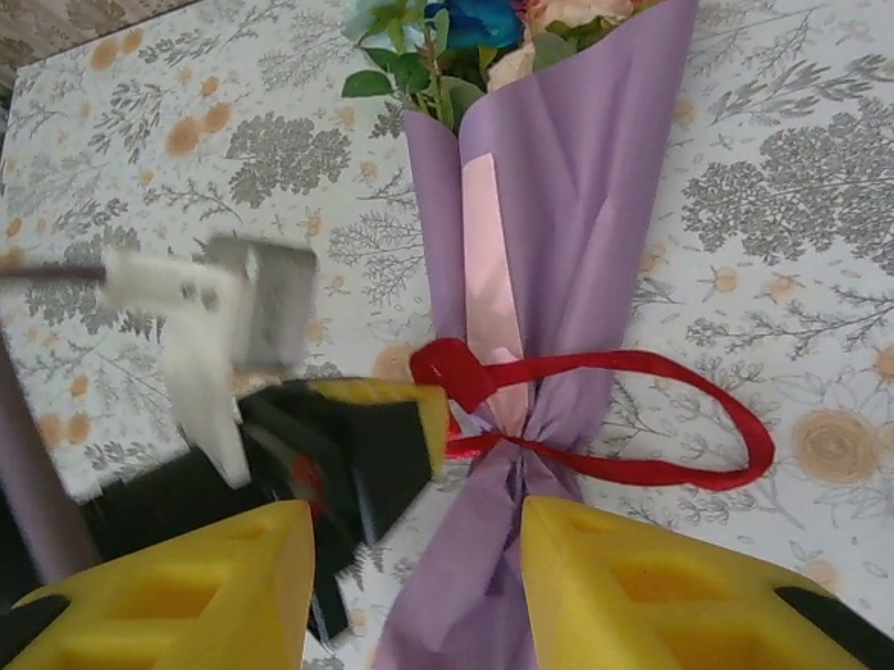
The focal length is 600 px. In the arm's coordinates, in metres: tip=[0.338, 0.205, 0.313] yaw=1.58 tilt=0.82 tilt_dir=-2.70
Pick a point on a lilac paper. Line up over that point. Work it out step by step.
Lilac paper: pixel (574, 135)
Going straight down, the gripper lands at: (618, 489)
Gap right in the picture ≈ 0.005 m (as if seen from straight overhead; perspective puts the point's pixel left of the landing spot)
Gap up in the picture ≈ 0.201 m
Picture right, in the arm's axes = (cos(yaw), sin(yaw)) = (cos(1.58), sin(1.58)) = (-0.009, 1.000)
Picture up, in the arm's axes = (-sin(yaw), cos(yaw)) = (-1.000, -0.009)
Move = gap right × picture right + gap up × picture up = 0.005 × (-0.009, 1.000) + 0.201 × (-1.000, -0.009) = (-0.201, 0.003) m
New position = tip + move = (0.338, 0.205) + (-0.201, 0.003) = (0.137, 0.208) m
Length of the move = √((-0.201)² + 0.003²) = 0.201 m
Already lined up (within 0.02 m)? 0.201 ≥ 0.02, so no
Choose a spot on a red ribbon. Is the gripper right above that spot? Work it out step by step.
Red ribbon: pixel (444, 363)
Going straight down, the gripper lands at: (618, 489)
Gap right in the picture ≈ -0.068 m
Gap up in the picture ≈ 0.066 m
Picture right, in the arm's axes = (cos(yaw), sin(yaw)) = (cos(1.58), sin(1.58)) = (-0.009, 1.000)
Picture up, in the arm's axes = (-sin(yaw), cos(yaw)) = (-1.000, -0.009)
Move = gap right × picture right + gap up × picture up = -0.068 × (-0.009, 1.000) + 0.066 × (-1.000, -0.009) = (-0.065, -0.069) m
New position = tip + move = (0.338, 0.205) + (-0.065, -0.069) = (0.273, 0.136) m
Length of the move = √((-0.065)² + (-0.069)²) = 0.095 m
Lined up (within 0.02 m)? 0.095 ≥ 0.02, so no
